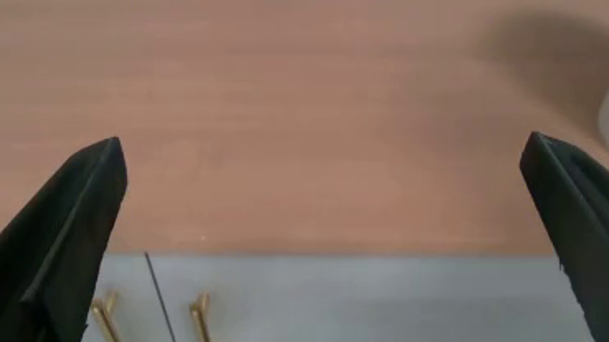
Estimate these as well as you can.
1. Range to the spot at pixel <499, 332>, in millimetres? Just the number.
476
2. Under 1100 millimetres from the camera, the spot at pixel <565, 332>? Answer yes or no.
Yes
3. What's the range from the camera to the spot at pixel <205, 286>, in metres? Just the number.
0.406
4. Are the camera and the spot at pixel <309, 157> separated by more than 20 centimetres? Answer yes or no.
Yes
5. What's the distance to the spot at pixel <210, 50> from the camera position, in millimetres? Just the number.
570
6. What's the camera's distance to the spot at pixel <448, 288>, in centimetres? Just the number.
41.2
